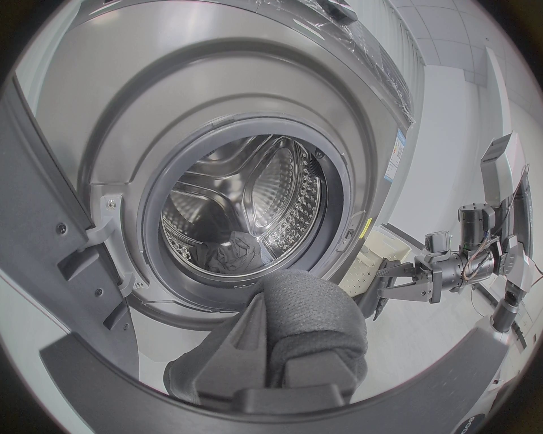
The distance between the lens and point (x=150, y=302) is 6.6 inches.
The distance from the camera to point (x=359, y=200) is 10.2 inches.
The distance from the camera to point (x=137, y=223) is 4.5 inches.
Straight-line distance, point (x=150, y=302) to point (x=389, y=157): 19.7 inches.
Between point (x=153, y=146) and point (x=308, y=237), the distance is 12.9 inches.
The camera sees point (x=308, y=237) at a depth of 13.5 inches.
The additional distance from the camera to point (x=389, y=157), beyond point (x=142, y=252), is 4.2 inches.
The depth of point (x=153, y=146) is 3.9 inches.
